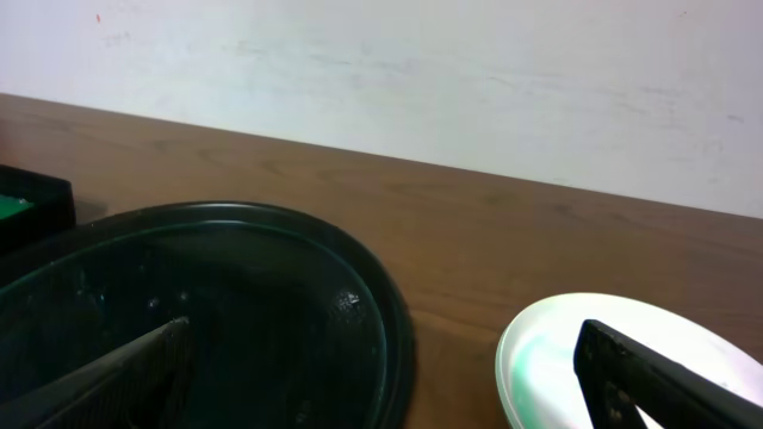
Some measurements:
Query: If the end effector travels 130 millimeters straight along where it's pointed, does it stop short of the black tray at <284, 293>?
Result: Yes.
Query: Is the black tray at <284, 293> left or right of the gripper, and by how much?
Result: Left 83 millimeters.
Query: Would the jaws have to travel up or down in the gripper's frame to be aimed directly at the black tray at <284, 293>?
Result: Down.
